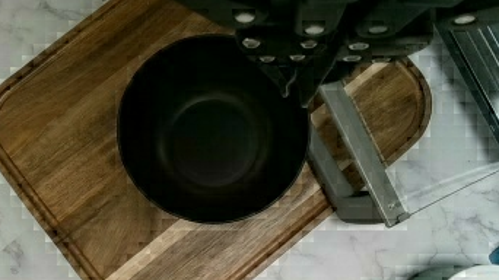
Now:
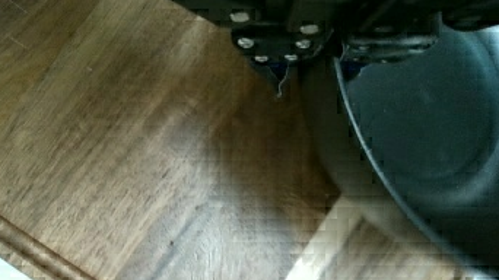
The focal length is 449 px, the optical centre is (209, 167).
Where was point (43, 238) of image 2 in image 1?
[37, 190]
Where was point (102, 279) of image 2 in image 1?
[57, 217]
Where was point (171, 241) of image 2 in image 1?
[96, 209]
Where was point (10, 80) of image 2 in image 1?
[45, 114]
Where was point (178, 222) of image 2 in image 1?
[102, 201]
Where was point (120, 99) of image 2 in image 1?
[92, 134]
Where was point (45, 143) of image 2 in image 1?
[52, 146]
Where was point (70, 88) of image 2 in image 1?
[70, 124]
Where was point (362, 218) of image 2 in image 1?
[198, 226]
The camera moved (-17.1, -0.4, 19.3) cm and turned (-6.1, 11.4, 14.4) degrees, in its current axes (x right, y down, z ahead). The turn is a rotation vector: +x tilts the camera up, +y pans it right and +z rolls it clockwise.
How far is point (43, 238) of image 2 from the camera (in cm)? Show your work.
Match in image 1: (37, 190)
Lens distortion: small
Corrected for the turn = (37, 190) rotated by (6.1, -11.4, -14.4) degrees = (-67, 201)
Parallax in x = -67 - 43 = -110 px
Pixels from centre = -67 - 209 = -276 px
Depth = (focal length * move right - pixels from centre * move ahead) / parallax = (449 * (-17.1) - (-276) * 19.3) / (-110) = (-7677.9 - (-5326.8)) / (-110) = -2351.1 / (-110) = 21.4 cm
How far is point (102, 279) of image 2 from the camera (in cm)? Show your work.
Match in image 1: (57, 217)
Lens distortion: small
Corrected for the turn = (57, 217) rotated by (6.1, -11.4, -14.4) degrees = (-35, 222)
Parallax in x = -35 - 102 = -137 px
Pixels from centre = -35 - 209 = -244 px
Depth = (focal length * move right - pixels from centre * move ahead) / parallax = (449 * (-17.1) - (-244) * 19.3) / (-137) = (-7677.9 - (-4709.2)) / (-137) = -2968.7 / (-137) = 21.7 cm
